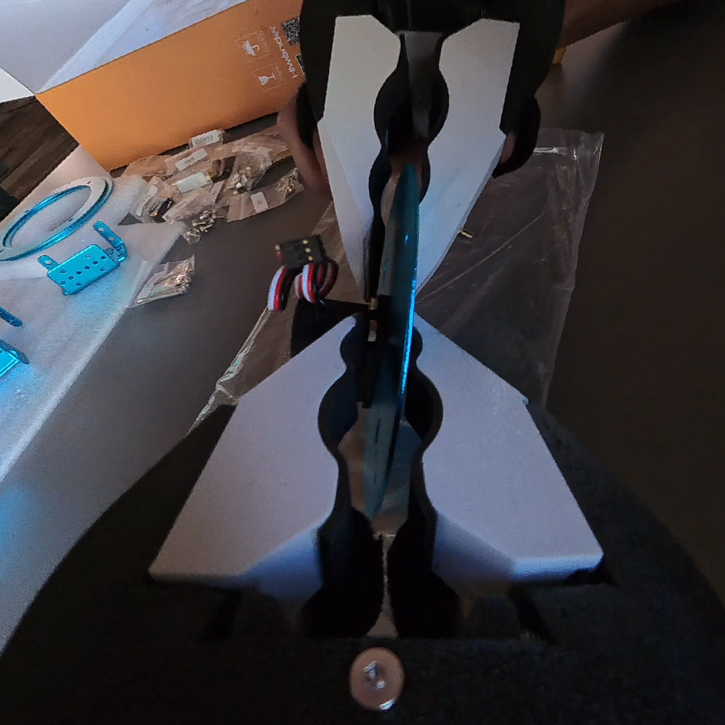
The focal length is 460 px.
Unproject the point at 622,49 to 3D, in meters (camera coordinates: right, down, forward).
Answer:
(0.181, -0.216, 0.303)

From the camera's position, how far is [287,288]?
146 millimetres

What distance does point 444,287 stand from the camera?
242 millimetres

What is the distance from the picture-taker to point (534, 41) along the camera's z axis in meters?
0.149

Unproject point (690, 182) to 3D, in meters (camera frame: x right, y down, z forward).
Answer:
(0.167, -0.091, 0.221)

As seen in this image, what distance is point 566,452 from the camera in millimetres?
82

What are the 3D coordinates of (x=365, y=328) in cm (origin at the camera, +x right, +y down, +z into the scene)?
(0.2, -1.0, 13.1)

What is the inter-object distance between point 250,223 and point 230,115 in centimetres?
17.2

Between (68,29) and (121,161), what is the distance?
0.737 ft

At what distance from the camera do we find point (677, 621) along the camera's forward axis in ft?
0.185

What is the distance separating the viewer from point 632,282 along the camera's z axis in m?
0.202

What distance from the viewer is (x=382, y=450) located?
0.128m

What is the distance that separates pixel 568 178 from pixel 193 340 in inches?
9.61

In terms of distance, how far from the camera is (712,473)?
0.490ft

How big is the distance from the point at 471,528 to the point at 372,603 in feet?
0.384

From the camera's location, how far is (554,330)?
0.203 meters

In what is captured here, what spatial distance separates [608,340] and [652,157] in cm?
12.5

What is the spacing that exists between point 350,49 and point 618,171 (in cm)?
16.8
